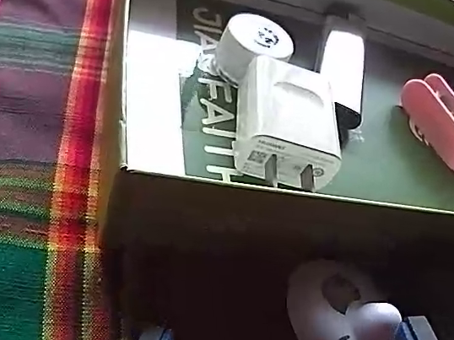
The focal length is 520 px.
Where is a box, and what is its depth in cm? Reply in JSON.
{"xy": [174, 188], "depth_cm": 11.8}
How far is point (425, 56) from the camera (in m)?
0.280
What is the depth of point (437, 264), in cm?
17.5
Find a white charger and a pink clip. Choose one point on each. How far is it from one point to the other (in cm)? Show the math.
White charger: pixel (286, 143), depth: about 16.1 cm
Pink clip: pixel (441, 120), depth: about 22.4 cm
Offset in the image plane: about 7.2 cm
Depth offset = 22.4 - 16.1 = 6.3 cm
Straight-line distance = sqrt(offset in the image plane^2 + depth offset^2) = sqrt(7.2^2 + 6.3^2) = 9.6 cm
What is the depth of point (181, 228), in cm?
13.1
